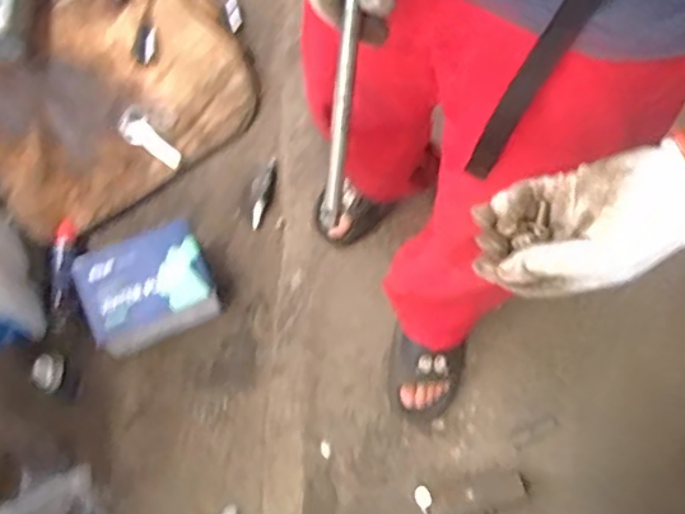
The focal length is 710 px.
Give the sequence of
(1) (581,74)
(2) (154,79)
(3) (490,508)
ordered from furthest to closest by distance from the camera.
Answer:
(2) (154,79) → (3) (490,508) → (1) (581,74)

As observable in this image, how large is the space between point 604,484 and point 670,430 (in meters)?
0.160

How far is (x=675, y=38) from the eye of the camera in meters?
0.551

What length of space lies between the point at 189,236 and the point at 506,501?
0.681 m

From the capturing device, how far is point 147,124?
1.399 m

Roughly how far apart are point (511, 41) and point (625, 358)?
2.692 ft

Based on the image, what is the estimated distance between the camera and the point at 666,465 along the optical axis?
1.196 meters

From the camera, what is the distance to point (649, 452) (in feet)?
3.928

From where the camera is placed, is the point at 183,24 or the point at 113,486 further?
the point at 183,24

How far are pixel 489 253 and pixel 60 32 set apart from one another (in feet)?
4.136

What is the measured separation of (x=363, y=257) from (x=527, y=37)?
742mm

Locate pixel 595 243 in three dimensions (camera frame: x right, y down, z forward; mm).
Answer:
(176, -9, 511)

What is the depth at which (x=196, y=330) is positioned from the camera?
129.5 cm

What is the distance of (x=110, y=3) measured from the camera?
1.524 metres

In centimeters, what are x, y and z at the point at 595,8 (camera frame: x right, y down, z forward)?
(18.6, -18.4, 54.3)

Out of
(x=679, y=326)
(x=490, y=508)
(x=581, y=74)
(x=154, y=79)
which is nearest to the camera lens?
(x=581, y=74)

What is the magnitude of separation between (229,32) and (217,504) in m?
0.943

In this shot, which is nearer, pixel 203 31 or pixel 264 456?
pixel 264 456

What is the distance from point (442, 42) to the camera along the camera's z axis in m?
0.632

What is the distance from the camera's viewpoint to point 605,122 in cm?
61.0

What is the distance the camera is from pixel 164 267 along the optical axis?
120.3 centimetres

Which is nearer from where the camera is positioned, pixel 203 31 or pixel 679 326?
pixel 679 326

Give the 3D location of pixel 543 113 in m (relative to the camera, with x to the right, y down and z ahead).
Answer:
(0.171, -0.123, 0.625)
